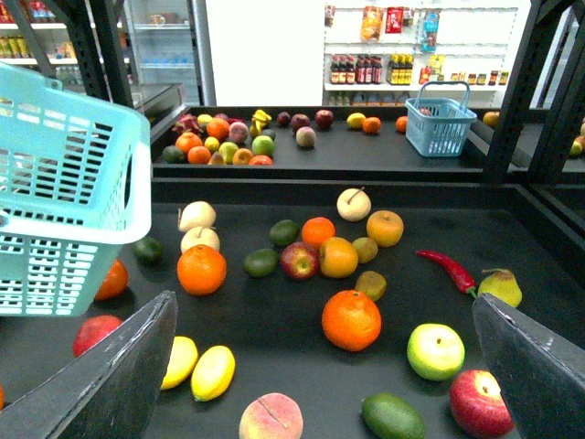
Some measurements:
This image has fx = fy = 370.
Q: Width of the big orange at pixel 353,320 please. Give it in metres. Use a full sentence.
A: To fit around the big orange at pixel 353,320, the fingers should spread 0.10 metres.
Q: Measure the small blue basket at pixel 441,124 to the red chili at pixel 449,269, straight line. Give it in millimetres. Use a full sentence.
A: The real-world distance between the small blue basket at pixel 441,124 and the red chili at pixel 449,269 is approximately 866 millimetres.
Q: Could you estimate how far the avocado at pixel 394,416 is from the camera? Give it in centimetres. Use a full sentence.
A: From the viewpoint of this photo, the avocado at pixel 394,416 is 46 centimetres away.
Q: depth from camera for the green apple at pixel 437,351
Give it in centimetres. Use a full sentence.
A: Relative to the camera, the green apple at pixel 437,351 sits at a depth of 54 centimetres.
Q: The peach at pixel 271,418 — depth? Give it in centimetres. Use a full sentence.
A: In this image, the depth of the peach at pixel 271,418 is roughly 44 centimetres.
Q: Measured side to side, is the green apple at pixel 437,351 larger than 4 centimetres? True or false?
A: True.
